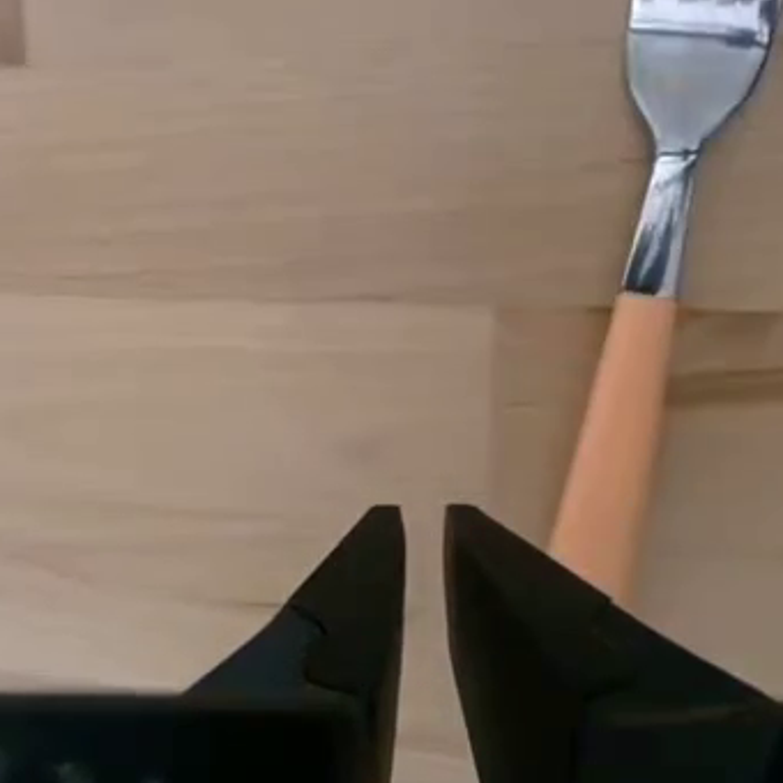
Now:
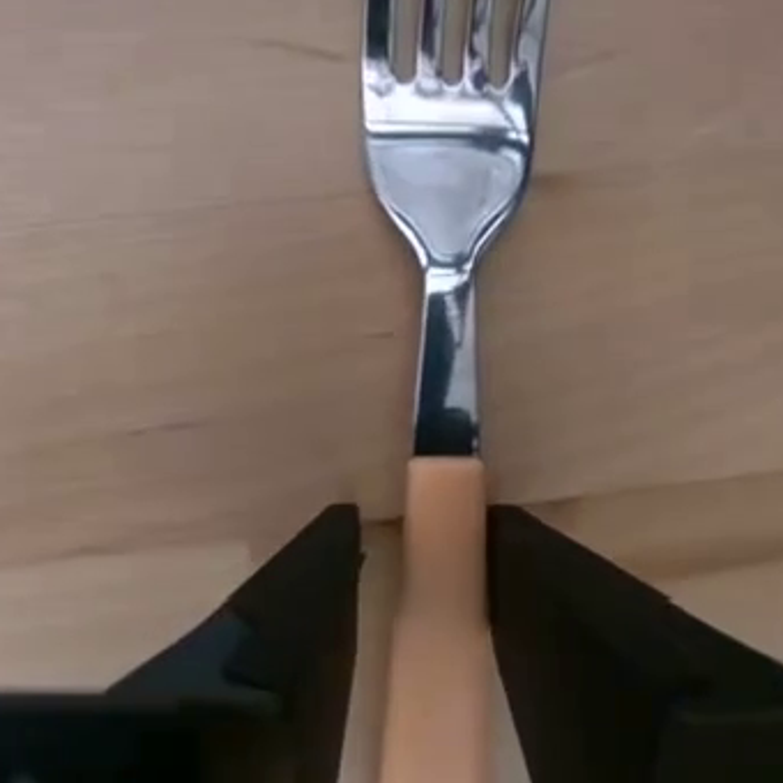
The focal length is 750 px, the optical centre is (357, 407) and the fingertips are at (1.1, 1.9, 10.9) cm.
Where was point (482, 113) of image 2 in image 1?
[734, 16]
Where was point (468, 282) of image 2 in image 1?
[692, 163]
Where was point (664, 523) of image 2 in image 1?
out of view
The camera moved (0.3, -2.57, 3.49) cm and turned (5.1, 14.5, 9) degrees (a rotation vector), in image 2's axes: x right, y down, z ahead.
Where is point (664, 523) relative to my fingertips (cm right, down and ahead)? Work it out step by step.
In image 1: out of view, so can't triangulate
Depth ≈ 11.0 cm
Right of the camera = (x - centre x) * depth / focal length = (664 - 357) * 11.0 / 750 = 4.5 cm
Down from the camera = (y - centre y) * depth / focal length = (523 - 407) * 11.0 / 750 = 1.7 cm
From the fingertips = (right, down, depth) - fingertips = (4.5, 1.7, 11.0) - (1.1, 1.9, 10.9) = (3.4, -0.2, 0.1) cm
Would closing now pinch that exact spot? maybe
